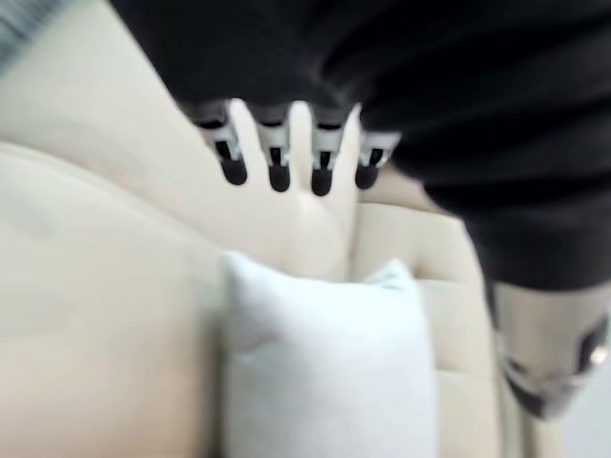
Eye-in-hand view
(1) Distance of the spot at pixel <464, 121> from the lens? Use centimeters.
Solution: 6.2 cm from the camera.
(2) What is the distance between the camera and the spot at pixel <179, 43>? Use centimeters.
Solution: I'd estimate 6.0 cm.
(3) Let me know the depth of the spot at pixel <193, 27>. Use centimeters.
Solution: 6.0 cm, roughly.
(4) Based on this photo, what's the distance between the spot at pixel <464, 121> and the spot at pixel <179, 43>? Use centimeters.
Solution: It's about 6.3 cm.
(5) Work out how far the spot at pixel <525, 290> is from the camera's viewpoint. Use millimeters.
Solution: 123 mm from the camera.
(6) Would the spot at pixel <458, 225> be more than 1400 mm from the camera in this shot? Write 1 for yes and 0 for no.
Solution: 0
